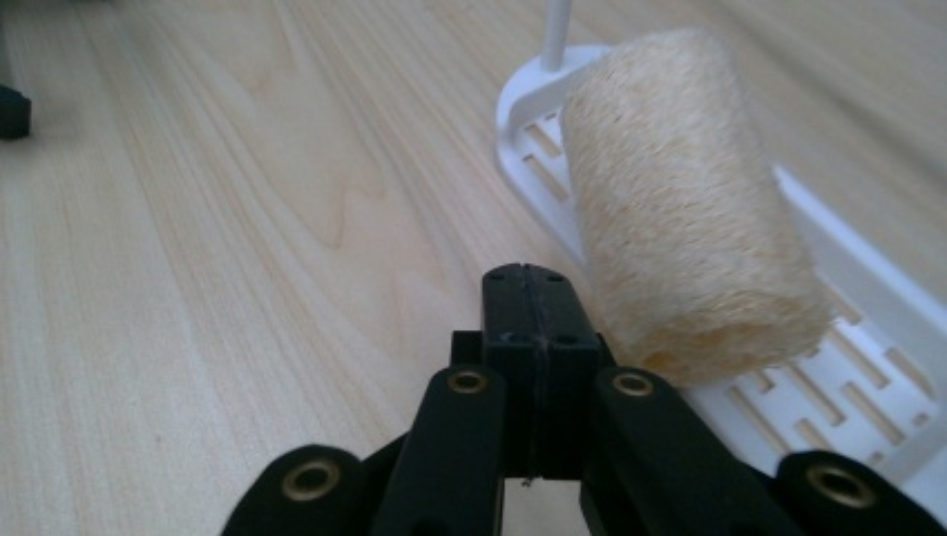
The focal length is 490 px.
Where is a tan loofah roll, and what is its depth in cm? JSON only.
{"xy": [709, 289], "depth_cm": 9.7}
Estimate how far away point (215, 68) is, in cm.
19.6
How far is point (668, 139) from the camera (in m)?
0.109
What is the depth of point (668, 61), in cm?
11.3
